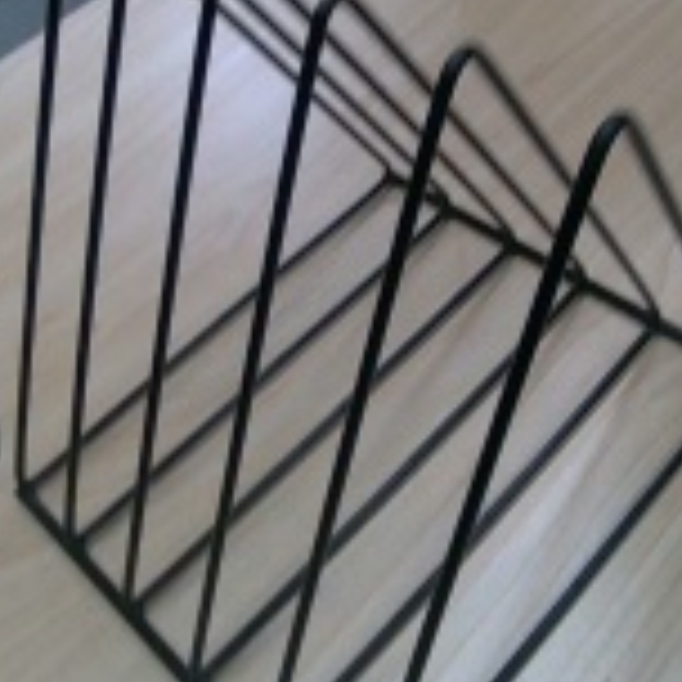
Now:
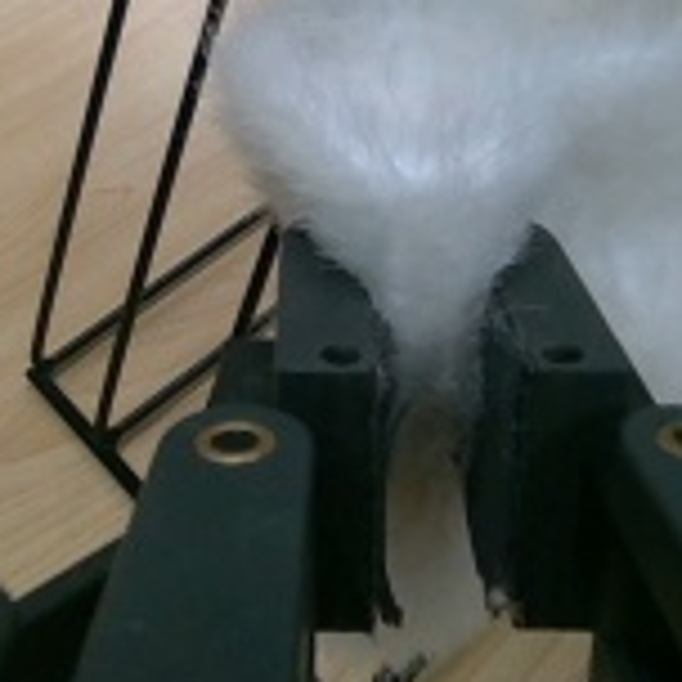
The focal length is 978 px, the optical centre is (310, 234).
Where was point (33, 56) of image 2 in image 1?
[21, 214]
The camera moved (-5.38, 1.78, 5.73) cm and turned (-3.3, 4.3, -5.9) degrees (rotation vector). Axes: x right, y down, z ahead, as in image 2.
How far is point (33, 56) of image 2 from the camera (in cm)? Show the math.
In image 1: (21, 214)
Lens distortion: small
With the camera's turn undone = (21, 214) rotated by (3.3, -4.3, 5.9) degrees = (-55, 122)
Parallax in x = -55 − 33 = -88 px
Pixels from centre = -55 − 310 = -365 px
Depth = (focal length × move right − pixels from centre × move ahead) ÷ parallax = (978 × (-5.38) − (-365) × 5.73) ÷ (-88) = (-5261.64 − (-2091.45)) ÷ (-88) = -3170.19 ÷ (-88) = 36.0 cm
